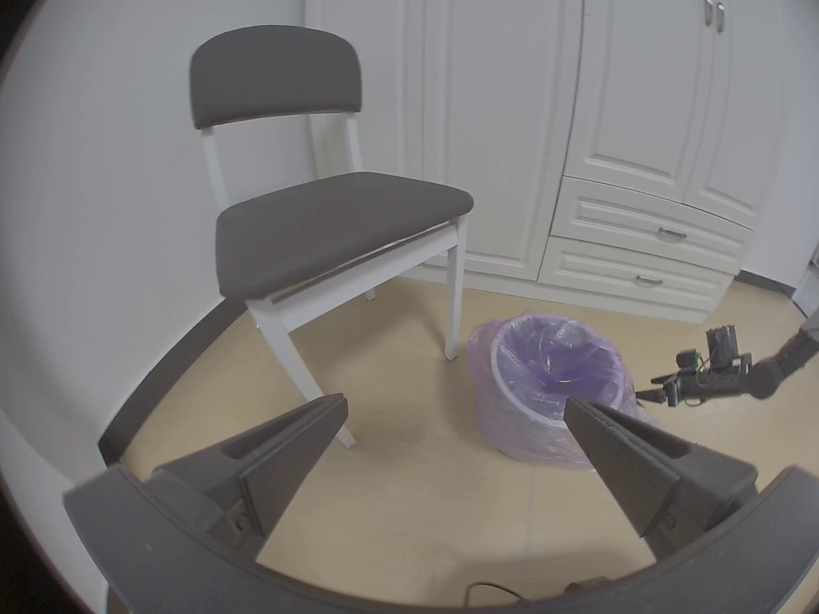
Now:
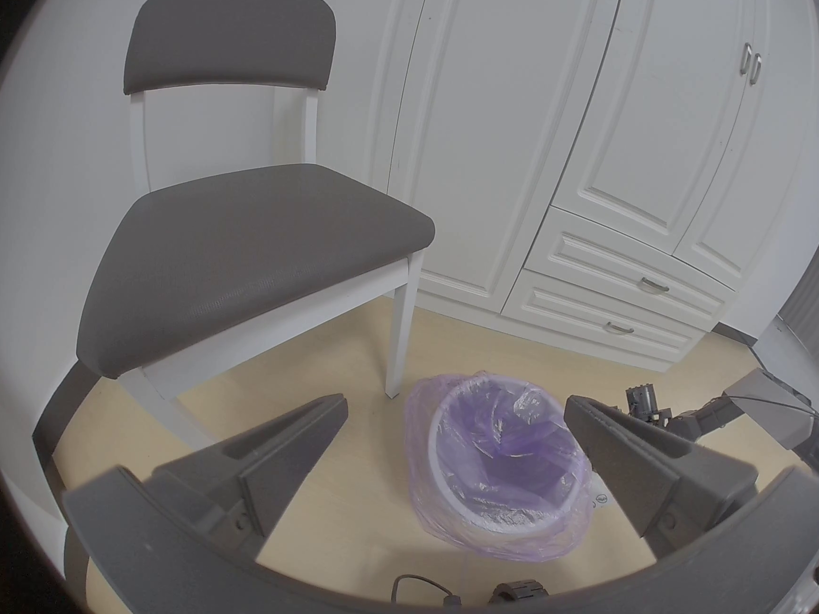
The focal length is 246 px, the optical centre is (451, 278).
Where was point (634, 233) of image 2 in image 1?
[643, 188]
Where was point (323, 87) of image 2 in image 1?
[358, 110]
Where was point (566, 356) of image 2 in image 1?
[603, 315]
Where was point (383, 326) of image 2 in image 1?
[435, 305]
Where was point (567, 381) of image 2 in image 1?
[607, 335]
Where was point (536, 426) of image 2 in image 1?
[579, 349]
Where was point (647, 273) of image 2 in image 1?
[663, 223]
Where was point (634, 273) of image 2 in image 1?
[651, 225]
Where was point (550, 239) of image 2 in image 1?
[568, 205]
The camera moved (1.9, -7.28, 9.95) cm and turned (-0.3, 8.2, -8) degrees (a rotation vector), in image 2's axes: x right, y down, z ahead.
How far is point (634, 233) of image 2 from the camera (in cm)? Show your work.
Match in image 1: (643, 188)
Lens distortion: too large to triangulate
Depth ≈ 54.2 cm
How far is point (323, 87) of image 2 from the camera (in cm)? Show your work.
Match in image 1: (358, 110)
Lens distortion: too large to triangulate
Depth ≈ 38.6 cm
